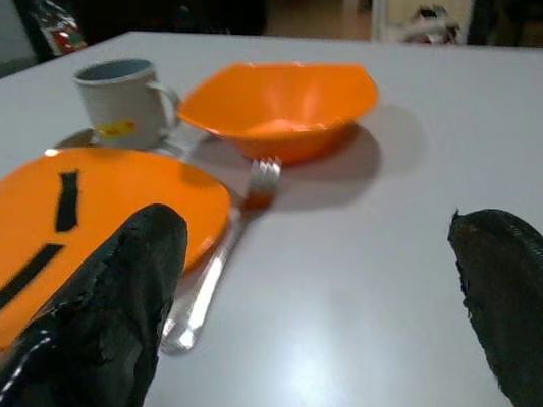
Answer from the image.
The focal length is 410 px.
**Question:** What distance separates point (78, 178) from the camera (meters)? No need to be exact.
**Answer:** 0.39 meters.

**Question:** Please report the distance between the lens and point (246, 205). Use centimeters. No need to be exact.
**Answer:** 35 centimeters.

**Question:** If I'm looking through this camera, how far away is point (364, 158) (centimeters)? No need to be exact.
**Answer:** 39 centimeters.

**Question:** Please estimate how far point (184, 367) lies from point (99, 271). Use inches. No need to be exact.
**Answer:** 7 inches.

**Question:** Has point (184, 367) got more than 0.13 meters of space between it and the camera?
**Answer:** Yes.

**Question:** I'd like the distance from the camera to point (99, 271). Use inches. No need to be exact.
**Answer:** 3 inches.

